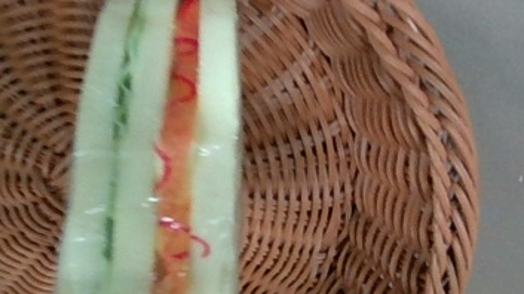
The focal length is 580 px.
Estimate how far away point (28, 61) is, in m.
0.225
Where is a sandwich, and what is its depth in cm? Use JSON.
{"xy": [152, 213], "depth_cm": 16.6}
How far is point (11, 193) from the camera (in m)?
0.248
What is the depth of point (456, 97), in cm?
18.3
